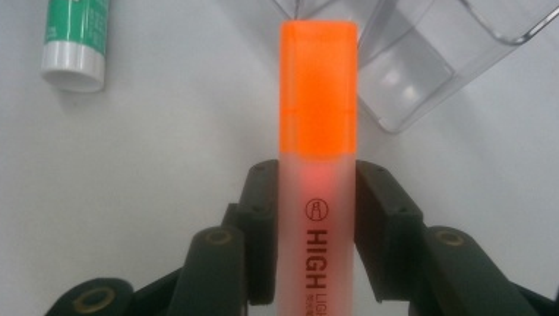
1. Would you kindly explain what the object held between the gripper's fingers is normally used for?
It is normally used for marking important text on paper with bright, see-through ink.
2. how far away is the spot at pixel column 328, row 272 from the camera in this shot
about 8.0 cm
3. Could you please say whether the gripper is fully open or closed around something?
The gripper is closed around an object, holding it between its two dark fingers.
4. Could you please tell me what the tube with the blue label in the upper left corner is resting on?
The label on that tube is actually green, and the tube is resting on a pale, whitish surface.
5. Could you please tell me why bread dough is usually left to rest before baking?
Resting gives the yeast time to produce gas, which makes the dough rise and the bread lighter.
